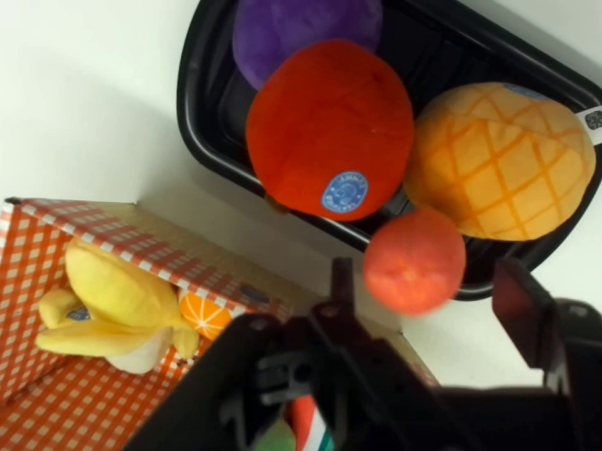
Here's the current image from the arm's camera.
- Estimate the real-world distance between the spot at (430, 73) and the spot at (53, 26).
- The distance is about 24.2cm.
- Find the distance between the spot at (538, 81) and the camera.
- I'd say 25.0cm.
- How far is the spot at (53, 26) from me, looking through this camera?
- The camera is 30.9cm from the spot at (53, 26).
